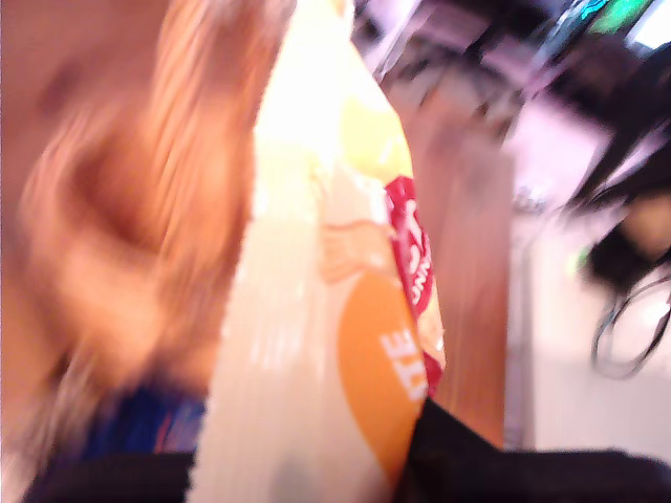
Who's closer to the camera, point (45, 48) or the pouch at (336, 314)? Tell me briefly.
Pretty sure it's the pouch at (336, 314).

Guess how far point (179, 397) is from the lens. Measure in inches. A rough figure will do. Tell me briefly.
11 inches.

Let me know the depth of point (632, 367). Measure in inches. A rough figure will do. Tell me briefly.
Approximately 19 inches.

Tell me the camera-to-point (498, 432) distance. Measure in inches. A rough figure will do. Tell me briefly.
It's 16 inches away.

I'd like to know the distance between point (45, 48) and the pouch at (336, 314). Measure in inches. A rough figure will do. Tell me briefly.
Just about 23 inches.

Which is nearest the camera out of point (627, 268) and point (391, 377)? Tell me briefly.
point (391, 377)

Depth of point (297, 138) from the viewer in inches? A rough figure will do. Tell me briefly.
It's 3 inches away.

